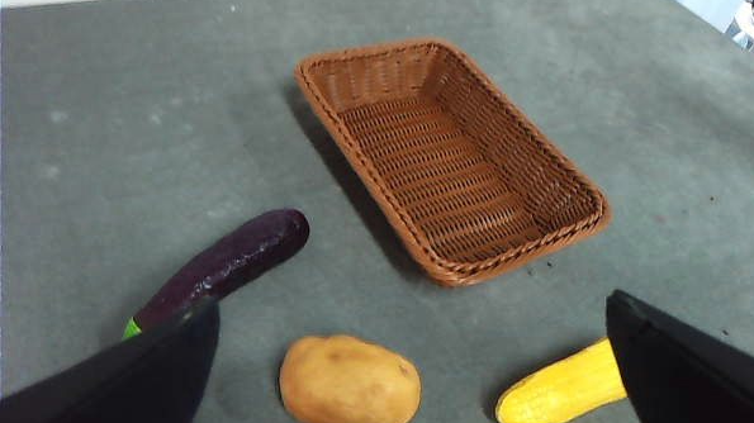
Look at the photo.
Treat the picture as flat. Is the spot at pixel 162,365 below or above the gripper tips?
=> below
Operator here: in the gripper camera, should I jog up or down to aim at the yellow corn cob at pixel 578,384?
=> down
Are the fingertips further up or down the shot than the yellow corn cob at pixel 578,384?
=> up
